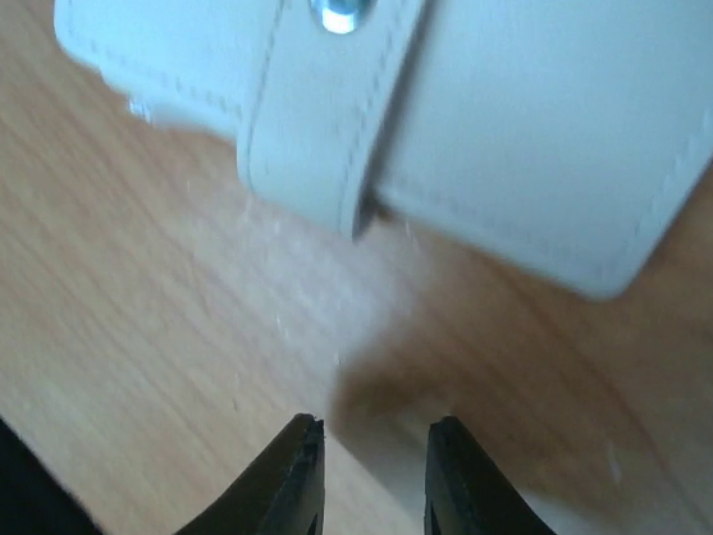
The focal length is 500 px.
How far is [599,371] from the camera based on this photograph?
84 millimetres

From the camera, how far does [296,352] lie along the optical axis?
0.104 meters

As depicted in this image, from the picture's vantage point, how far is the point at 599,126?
64mm

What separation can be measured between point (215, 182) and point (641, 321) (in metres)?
0.082

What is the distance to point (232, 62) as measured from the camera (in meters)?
0.078

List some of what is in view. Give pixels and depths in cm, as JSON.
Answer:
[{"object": "brown wooden table", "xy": [119, 346], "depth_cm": 12.0}, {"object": "flat beige card holder", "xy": [540, 114], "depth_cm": 6.5}]

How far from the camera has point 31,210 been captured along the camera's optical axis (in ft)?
0.396

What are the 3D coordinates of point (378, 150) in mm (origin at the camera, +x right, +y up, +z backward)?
(3, 17, -73)

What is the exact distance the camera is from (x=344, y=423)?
0.104m

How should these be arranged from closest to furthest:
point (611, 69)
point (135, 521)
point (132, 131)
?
point (611, 69), point (132, 131), point (135, 521)

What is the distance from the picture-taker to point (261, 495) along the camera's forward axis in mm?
61

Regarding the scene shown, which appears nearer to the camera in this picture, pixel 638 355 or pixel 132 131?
pixel 638 355

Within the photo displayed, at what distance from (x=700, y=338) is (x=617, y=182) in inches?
1.29

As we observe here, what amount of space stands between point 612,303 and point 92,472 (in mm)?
132

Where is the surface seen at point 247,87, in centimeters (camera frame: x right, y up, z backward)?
(-1.7, 2.7, -7.7)

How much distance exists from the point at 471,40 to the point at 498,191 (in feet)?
0.067

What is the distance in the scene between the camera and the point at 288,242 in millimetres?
99

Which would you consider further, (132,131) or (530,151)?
(132,131)
